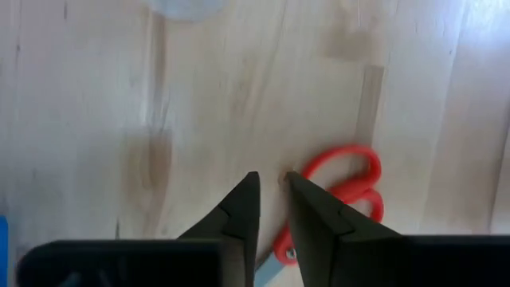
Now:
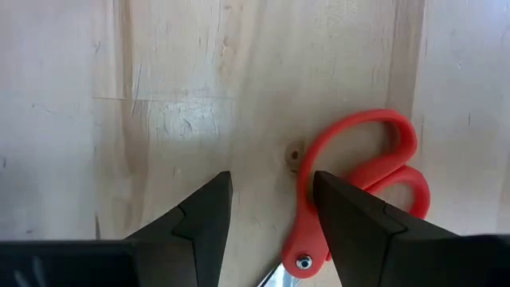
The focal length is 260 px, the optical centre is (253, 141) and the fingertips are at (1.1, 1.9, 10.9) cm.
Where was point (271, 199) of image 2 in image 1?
[270, 209]
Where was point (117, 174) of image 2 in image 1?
[140, 186]
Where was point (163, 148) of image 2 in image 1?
[183, 167]
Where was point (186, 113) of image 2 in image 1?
[203, 139]
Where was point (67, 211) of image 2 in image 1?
[91, 216]
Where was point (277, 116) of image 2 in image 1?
[275, 147]
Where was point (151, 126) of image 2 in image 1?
[174, 148]
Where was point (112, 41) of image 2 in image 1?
[147, 76]
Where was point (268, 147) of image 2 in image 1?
[267, 169]
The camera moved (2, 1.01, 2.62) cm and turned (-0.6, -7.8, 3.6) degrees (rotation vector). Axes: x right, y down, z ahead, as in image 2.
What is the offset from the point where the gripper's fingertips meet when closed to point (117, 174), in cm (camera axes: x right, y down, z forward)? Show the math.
Match in image 1: (140, 186)
Lens distortion: small
Without the rotation = (140, 186) rotated by (0.6, 7.8, -3.6) degrees = (183, 187)
Shift in x = 183 - 117 = 66 px
Pixels from centre = 183 - 253 = -70 px
Depth = (focal length * move right - pixels from centre * move ahead) / shift = (260 * 2 - (-70) * 2.62) / 66 = (520 - (-183.4)) / 66 = 703.4 / 66 = 10.7 cm
Right of the camera = (x - centre x) * depth / focal length = (117 - 253) * 10.7 / 260 = -5.6 cm
Down from the camera = (y - centre y) * depth / focal length = (174 - 141) * 10.7 / 260 = 1.4 cm
From the fingertips = (right, down, depth) - fingertips = (-5.6, 1.4, 10.7) - (1.1, 1.9, 10.9) = (-6.7, -0.5, -0.2) cm
Between the fingers? no
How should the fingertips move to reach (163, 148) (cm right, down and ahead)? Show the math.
Match in image 1: (183, 167)
Lens distortion: small
Without the rotation = (183, 167) rotated by (0.6, 7.8, -3.6) degrees = (221, 167)
Shift in x = 221 - 163 = 58 px
Pixels from centre = 221 - 253 = -32 px
Depth = (focal length * move right - pixels from centre * move ahead) / shift = (260 * 2 - (-32) * 2.62) / 58 = (520 - (-83.84)) / 58 = 603.84 / 58 = 10.4 cm
Right of the camera = (x - centre x) * depth / focal length = (163 - 253) * 10.4 / 260 = -3.6 cm
Down from the camera = (y - centre y) * depth / focal length = (148 - 141) * 10.4 / 260 = 0.3 cm
From the fingertips = (right, down, depth) - fingertips = (-3.6, 0.3, 10.4) - (1.1, 1.9, 10.9) = (-4.7, -1.6, -0.5) cm
Between the fingers? maybe
